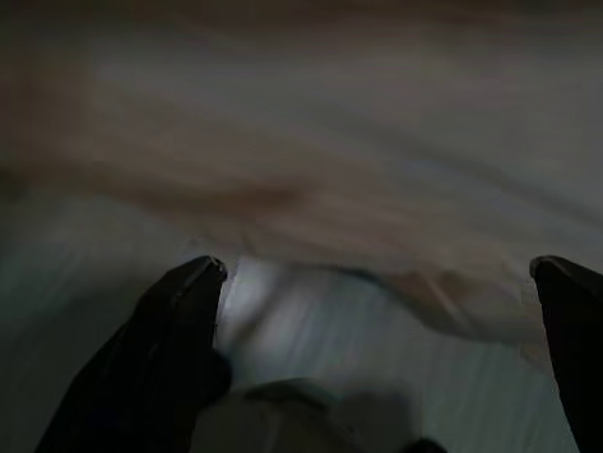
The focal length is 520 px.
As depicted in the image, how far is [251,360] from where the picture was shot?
2.004ft

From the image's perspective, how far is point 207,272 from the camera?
103mm

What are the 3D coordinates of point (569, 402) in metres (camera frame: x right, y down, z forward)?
(0.048, 0.032, 0.090)

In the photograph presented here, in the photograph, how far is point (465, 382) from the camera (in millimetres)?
678

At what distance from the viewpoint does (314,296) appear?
2.104 feet

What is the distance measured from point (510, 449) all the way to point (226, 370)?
0.40 metres

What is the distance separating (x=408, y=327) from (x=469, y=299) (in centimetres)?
33.7

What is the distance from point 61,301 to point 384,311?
379 mm

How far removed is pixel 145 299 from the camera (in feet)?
0.29

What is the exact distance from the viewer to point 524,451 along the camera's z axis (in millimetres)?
688

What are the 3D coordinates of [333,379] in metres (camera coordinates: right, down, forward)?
(0.039, 0.186, 0.634)

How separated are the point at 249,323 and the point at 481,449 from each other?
35.4 cm

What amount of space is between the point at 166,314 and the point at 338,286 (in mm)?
575

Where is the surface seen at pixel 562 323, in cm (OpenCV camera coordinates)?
(4.9, 1.8, 9.4)

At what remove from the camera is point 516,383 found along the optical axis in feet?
2.28

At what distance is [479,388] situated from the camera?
2.238ft

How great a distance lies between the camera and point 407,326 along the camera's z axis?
26.32 inches

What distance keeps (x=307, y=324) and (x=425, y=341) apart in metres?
0.16
